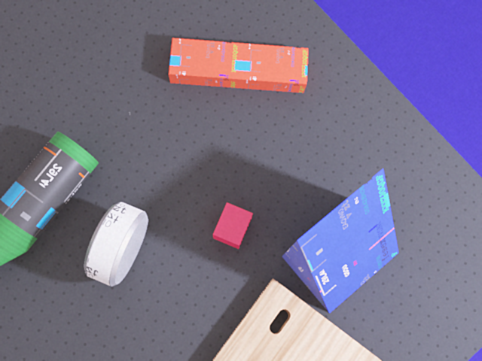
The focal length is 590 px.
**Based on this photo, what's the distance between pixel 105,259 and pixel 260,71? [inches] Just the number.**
11.1

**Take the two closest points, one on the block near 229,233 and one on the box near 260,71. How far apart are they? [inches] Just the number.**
5.9

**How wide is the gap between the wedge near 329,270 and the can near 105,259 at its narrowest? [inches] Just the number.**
6.0

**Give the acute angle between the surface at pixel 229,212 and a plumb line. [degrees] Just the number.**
90

